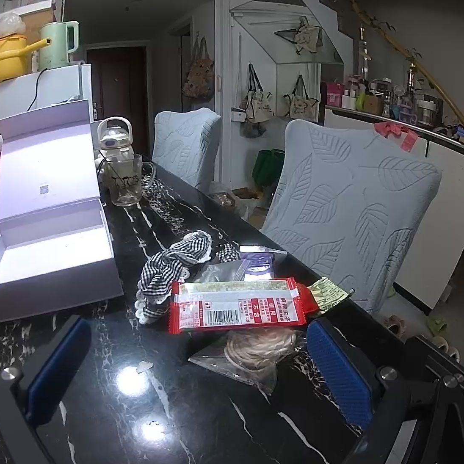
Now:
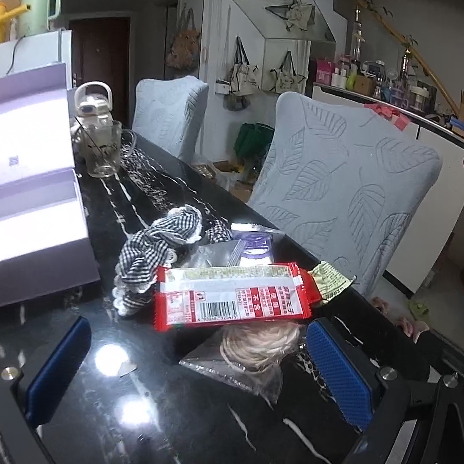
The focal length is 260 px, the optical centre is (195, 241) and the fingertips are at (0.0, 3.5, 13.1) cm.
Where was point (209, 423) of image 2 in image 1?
[212, 414]
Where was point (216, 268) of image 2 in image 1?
[222, 283]
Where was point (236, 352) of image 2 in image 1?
[237, 353]
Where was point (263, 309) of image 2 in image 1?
[262, 316]
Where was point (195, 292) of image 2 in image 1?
[203, 302]
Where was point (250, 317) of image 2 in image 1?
[250, 323]
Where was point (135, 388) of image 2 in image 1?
[150, 383]
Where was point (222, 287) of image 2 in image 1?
[227, 298]
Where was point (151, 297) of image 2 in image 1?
[167, 308]
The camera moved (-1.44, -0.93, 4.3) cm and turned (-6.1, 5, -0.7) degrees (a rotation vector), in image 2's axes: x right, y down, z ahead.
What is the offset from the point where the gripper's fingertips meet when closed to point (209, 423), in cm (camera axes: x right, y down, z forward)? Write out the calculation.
Same point in image 1: (212, 414)
Lens distortion: too large to triangulate
Depth by eye: about 16.0 cm
Right of the camera: about 1.1 cm
Down from the camera: about 13.6 cm
From the fingertips = (right, down, depth) - fingertips = (1.1, 13.6, 16.0) - (0.0, 3.5, 13.1) = (1.1, 10.1, 2.9) cm
Between the fingers? no
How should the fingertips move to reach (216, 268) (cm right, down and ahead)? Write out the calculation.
Same point in image 1: (222, 283)
Lens distortion: small
With the camera's turn undone = (222, 283) rotated by (6.1, -5, 0.7) degrees = (199, 255)
Shift in x = 199 - 216 = -17 px
Pixels from centre = 199 - 195 = 4 px
Depth = (focal length * move right - pixels from centre * move ahead) / shift = (260 * (-1.44) - 4 * 4.3) / (-17) = (-374.4 - 17.2) / (-17) = -391.6 / (-17) = 23.0 cm
Right of the camera = (x - centre x) * depth / focal length = (216 - 195) * 23.0 / 260 = 1.9 cm
Down from the camera = (y - centre y) * depth / focal length = (268 - 241) * 23.0 / 260 = 2.4 cm
From the fingertips = (right, down, depth) - fingertips = (1.9, 2.4, 23.0) - (0.0, 3.5, 13.1) = (1.9, -1.1, 9.9) cm
Between the fingers? no
